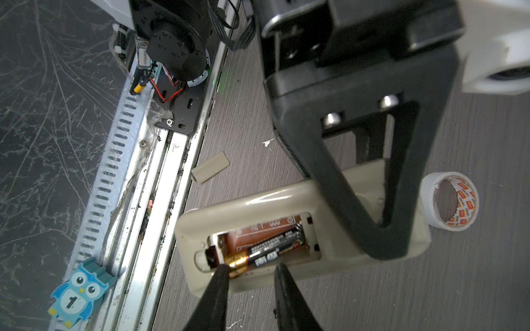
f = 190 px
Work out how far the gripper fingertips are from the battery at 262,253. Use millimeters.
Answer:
Looks like 11 mm.
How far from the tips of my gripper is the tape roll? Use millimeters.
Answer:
That's about 429 mm.
